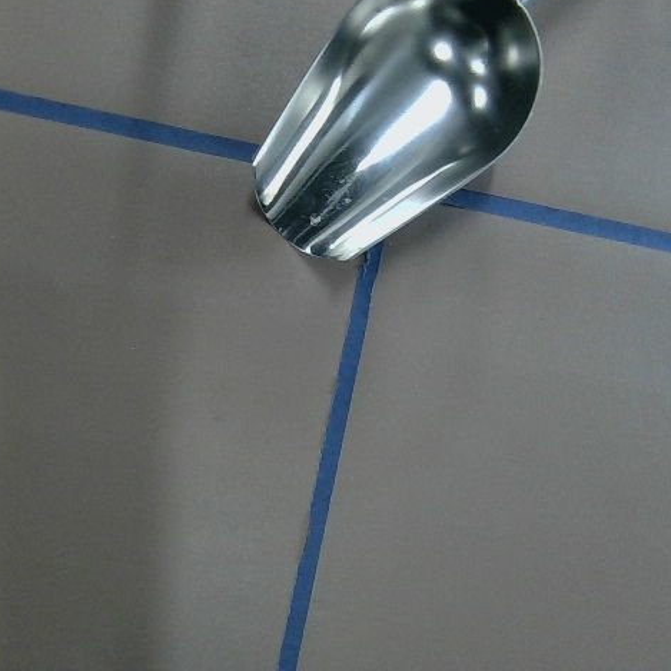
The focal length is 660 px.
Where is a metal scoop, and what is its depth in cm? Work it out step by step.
Pixel: (422, 85)
Opposite edges: (321, 54), (486, 168)
Size in the image = sqrt((486 - 321)^2 + (168 - 54)^2) = 201 px
True size: about 9.5 cm
Depth = focal length * true size / size in the image = 660 * 9.5 / 201 = 31.2 cm
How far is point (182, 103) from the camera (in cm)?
33.7
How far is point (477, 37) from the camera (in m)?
0.308
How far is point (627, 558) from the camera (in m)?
0.362
